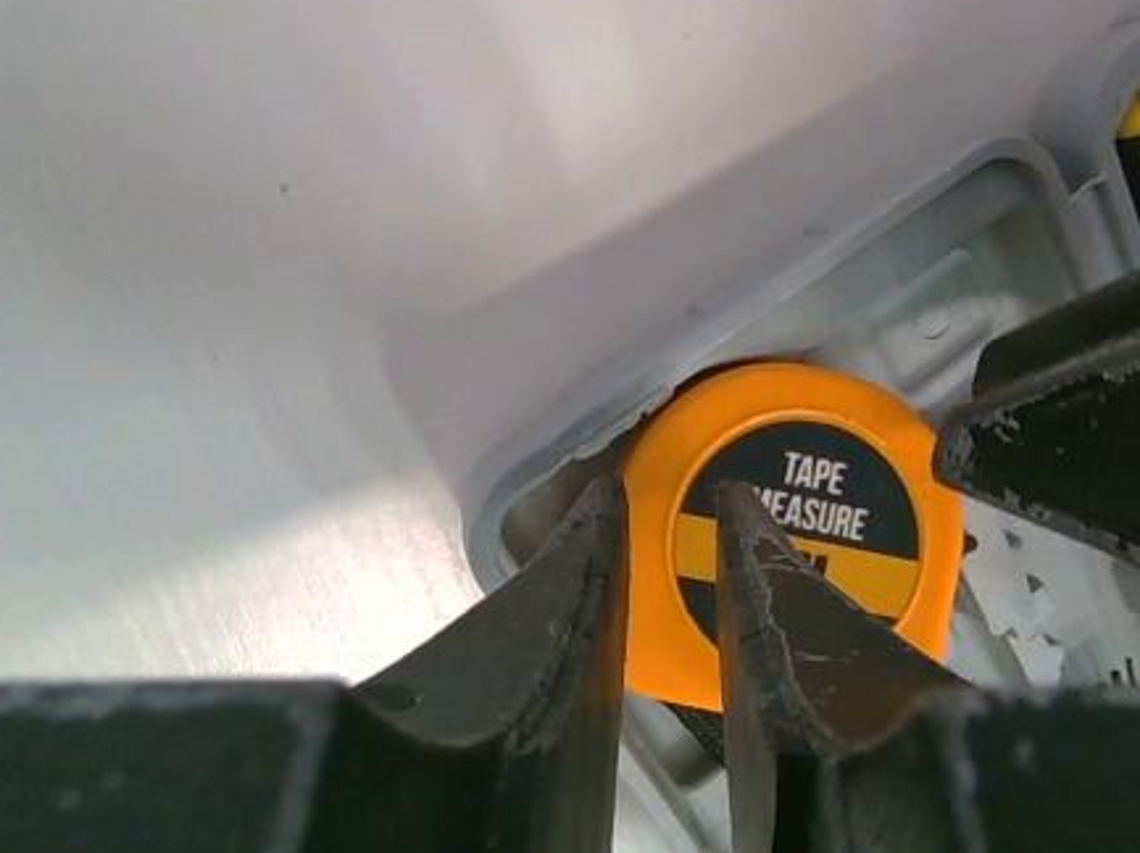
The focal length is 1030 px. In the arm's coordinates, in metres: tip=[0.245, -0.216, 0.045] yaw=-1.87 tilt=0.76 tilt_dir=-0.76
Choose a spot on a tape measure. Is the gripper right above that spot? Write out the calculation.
Tape measure: pixel (830, 448)
Going straight down, the gripper lands at: (651, 497)
Error right in the image ≈ 0.027 m
Error up in the image ≈ 0.006 m
Image right, in the arm's axes = (cos(yaw), sin(yaw)) = (cos(-1.87), sin(-1.87)) = (-0.295, -0.956)
Image up, in the arm's axes = (-sin(yaw), cos(yaw)) = (0.956, -0.295)
Move = error right × image right + error up × image up = 0.027 × (-0.295, -0.956) + 0.006 × (0.956, -0.295) = (-0.002, -0.028) m
Target = tip + move = (0.245, -0.216) + (-0.002, -0.028) = (0.243, -0.244) m
Distance to move = √((-0.002)² + (-0.028)²) = 0.028 m
Lined up (within 0.02 m)? 0.028 ≥ 0.02, so no
